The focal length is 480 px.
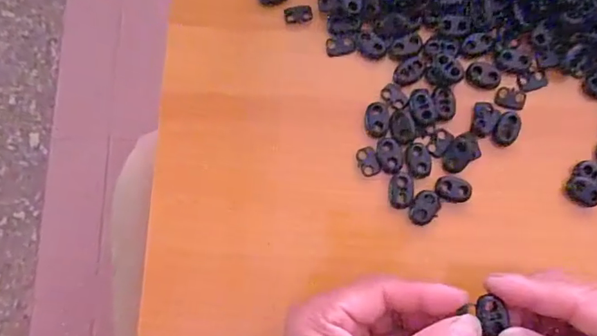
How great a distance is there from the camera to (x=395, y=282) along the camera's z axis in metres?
0.238

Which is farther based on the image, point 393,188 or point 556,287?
point 393,188

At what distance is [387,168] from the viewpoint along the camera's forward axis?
29.6 cm

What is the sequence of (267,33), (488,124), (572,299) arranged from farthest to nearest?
(267,33)
(488,124)
(572,299)

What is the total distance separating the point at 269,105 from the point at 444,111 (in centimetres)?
11.6

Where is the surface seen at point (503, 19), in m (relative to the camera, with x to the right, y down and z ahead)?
(0.129, -0.094, 0.294)

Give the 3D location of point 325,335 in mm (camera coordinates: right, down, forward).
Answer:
(13, 80, 229)

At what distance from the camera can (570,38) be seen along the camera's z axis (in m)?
0.289

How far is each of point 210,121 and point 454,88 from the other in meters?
0.160

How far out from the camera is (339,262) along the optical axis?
34.1 cm

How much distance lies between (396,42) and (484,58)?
5.6cm

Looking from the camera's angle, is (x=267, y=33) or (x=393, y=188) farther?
(x=267, y=33)

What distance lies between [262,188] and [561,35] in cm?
21.7

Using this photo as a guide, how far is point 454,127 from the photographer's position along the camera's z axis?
296 millimetres

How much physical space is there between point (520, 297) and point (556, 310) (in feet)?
0.053

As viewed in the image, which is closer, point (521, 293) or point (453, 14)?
point (521, 293)

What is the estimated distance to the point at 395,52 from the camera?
1.006 ft

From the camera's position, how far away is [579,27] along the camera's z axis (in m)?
0.287

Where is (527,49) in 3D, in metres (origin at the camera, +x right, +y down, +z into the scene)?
(0.146, -0.075, 0.294)

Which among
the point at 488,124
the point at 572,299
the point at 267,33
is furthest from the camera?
the point at 267,33

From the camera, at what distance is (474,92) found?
0.296m

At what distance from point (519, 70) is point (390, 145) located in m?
0.096

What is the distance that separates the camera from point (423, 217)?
0.934 ft
